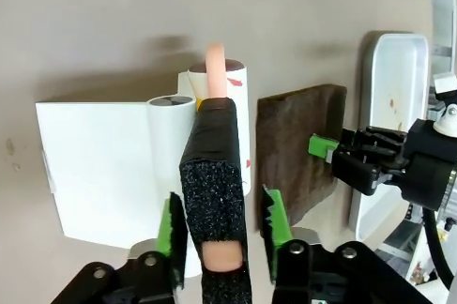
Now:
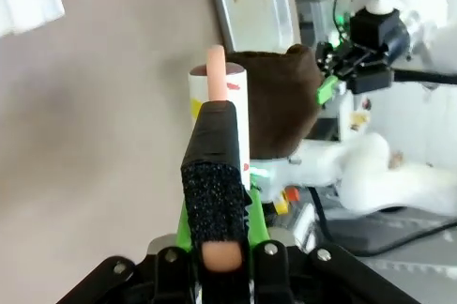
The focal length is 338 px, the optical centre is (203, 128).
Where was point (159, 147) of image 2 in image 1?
[257, 299]
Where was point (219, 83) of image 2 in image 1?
moved
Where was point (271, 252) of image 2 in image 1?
on the gripper
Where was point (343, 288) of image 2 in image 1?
on the gripper
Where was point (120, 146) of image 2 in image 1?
hidden
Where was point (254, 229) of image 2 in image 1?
on the gripper
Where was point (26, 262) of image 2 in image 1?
out of view
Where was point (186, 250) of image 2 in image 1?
on the gripper
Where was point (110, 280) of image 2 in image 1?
on the gripper
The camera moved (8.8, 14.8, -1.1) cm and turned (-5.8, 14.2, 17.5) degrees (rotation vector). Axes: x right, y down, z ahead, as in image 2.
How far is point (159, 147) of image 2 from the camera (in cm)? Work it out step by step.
Same point in image 1: (257, 299)
Lens distortion: too large to triangulate
Depth by eye ≈ 47.1 cm
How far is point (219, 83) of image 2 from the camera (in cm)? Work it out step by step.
Same point in image 1: it moved, so can't triangulate
Depth by eye ≈ 16.5 cm
